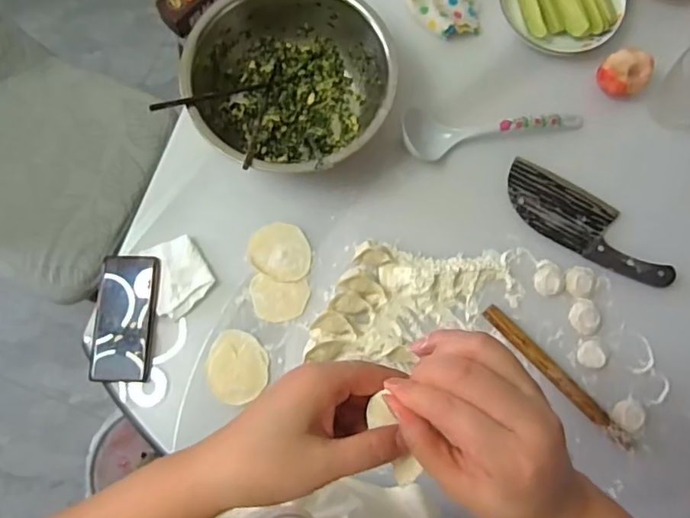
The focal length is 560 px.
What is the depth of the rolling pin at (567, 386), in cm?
68.8
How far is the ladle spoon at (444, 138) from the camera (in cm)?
76.0
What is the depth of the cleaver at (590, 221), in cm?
73.5
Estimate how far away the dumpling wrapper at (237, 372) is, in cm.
70.2
